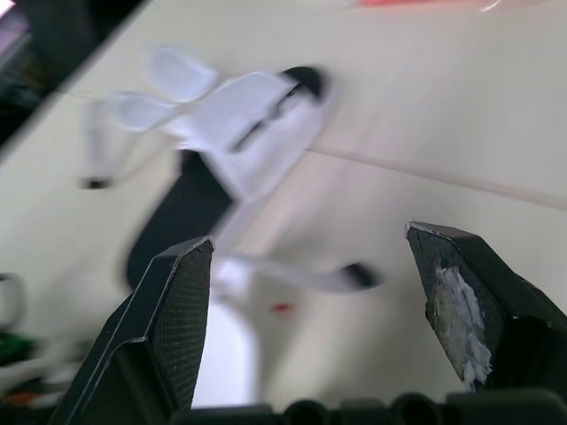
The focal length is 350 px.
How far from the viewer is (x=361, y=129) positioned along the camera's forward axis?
27.2 cm

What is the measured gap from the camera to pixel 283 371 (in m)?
0.216

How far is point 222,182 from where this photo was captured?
28.0 centimetres

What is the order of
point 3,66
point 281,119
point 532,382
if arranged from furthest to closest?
point 3,66 > point 281,119 > point 532,382

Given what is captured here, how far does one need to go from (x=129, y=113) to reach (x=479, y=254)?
0.317 m

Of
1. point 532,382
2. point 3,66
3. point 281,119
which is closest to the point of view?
point 532,382

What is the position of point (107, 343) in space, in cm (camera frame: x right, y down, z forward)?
(-3.1, 2.2, 5.9)

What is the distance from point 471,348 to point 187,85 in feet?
1.001

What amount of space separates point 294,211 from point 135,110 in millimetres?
177

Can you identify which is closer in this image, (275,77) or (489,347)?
(489,347)

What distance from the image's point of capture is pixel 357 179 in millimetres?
256

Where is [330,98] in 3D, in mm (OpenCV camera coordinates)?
(38, -97, 289)

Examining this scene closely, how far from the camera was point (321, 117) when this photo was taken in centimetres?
27.9

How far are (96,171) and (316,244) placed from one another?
0.859ft

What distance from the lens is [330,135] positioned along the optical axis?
28.0 centimetres

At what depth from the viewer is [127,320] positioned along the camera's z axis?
63 millimetres

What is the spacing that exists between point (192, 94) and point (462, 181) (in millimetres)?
230

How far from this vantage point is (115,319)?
6.3 centimetres

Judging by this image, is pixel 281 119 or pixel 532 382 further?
pixel 281 119

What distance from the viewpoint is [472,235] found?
7.8cm

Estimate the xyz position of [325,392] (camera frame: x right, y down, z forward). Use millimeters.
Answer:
(23, 103, 199)

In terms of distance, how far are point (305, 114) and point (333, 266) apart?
0.121 m

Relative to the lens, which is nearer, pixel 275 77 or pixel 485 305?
pixel 485 305
